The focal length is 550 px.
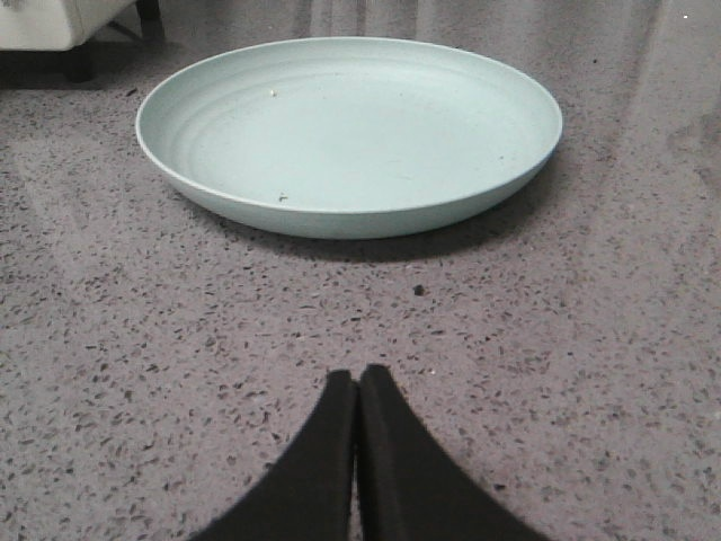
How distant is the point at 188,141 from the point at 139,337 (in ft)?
0.42

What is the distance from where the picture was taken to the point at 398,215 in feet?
0.65

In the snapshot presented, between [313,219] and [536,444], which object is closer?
[536,444]

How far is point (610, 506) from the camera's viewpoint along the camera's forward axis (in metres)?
0.14

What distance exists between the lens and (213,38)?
0.44 meters

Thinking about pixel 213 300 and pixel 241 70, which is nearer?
pixel 213 300

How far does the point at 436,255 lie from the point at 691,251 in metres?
0.10

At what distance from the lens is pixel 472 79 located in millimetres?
323

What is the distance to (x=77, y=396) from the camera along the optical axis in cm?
16.5

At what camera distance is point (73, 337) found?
0.601ft

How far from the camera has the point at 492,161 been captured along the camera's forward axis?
0.893 feet

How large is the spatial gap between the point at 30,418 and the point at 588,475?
154 millimetres

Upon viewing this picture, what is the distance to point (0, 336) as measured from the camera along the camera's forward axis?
0.601 ft

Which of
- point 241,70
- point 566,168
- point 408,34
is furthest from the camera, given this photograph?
point 408,34

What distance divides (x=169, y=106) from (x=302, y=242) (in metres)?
0.12

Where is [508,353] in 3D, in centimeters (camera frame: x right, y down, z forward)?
(4.6, 3.0, 17.8)

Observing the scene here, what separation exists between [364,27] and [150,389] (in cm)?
38.9

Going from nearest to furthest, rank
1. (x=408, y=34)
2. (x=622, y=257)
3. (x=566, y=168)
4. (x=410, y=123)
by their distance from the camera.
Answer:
(x=622, y=257), (x=566, y=168), (x=410, y=123), (x=408, y=34)

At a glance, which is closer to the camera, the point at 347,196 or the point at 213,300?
the point at 213,300

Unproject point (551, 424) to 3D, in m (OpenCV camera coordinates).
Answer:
(0.053, 0.047, 0.157)

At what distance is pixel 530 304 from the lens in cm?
19.6

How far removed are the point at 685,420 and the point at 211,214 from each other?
0.624 ft

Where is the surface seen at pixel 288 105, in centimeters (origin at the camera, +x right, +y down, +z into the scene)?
(-4.4, -8.9, 32.3)
